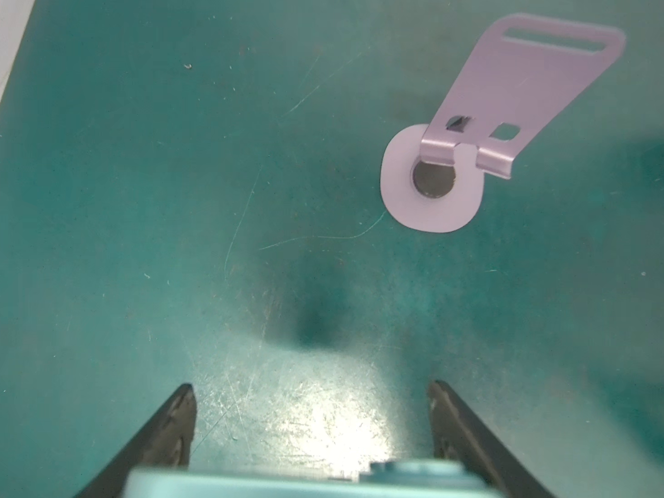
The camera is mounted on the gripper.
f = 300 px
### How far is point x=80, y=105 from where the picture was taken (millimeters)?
240 millimeters

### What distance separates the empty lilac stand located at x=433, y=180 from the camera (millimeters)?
249 millimeters

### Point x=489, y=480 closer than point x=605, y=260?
Yes

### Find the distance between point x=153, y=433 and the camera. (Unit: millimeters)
72 millimeters

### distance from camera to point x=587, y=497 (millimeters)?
258 millimeters

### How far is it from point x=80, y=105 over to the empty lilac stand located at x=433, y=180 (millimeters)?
305 millimeters

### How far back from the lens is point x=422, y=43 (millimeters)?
257 millimeters

